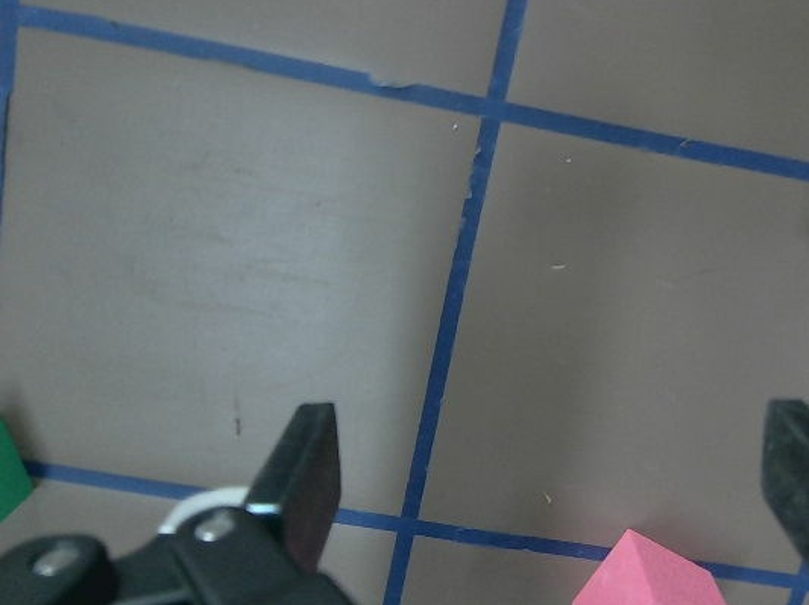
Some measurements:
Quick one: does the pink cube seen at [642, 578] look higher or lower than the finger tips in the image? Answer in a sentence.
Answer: The pink cube seen at [642, 578] is lower in the image.
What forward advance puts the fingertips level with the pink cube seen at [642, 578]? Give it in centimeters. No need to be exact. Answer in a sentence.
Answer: Along the tool axis, the pink cube seen at [642, 578] sits beyond the tool tip by 18 centimeters.
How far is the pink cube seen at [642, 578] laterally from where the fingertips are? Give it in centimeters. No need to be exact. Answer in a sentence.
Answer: I need to move sideways to line up with the pink cube seen at [642, 578], and the move is 6 centimeters right.
